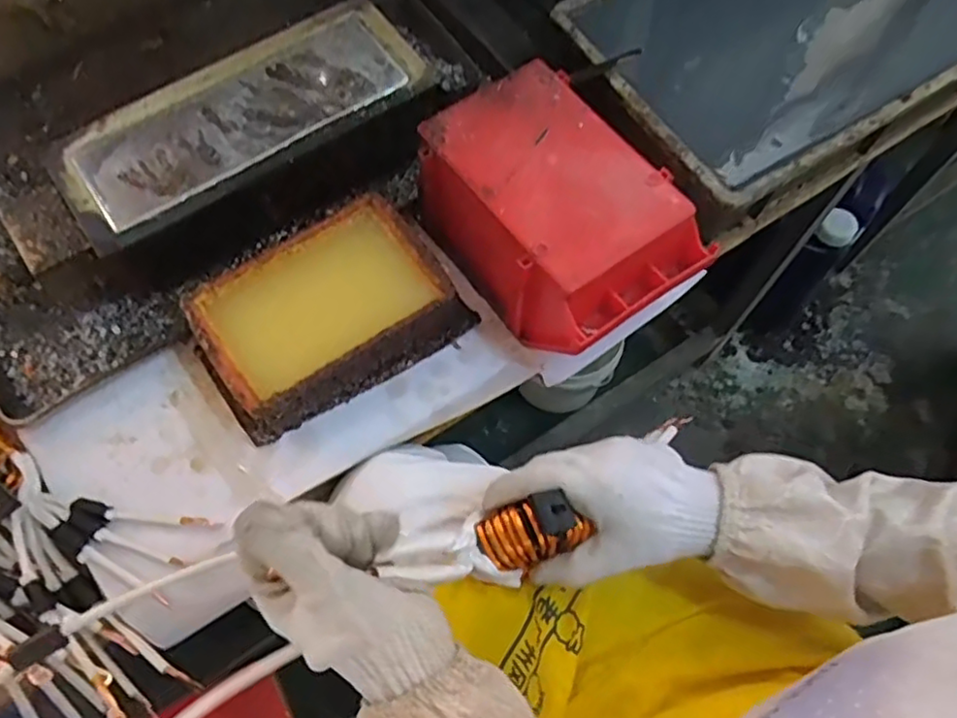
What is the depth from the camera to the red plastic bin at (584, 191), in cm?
56.9
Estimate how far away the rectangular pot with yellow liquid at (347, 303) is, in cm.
57.4
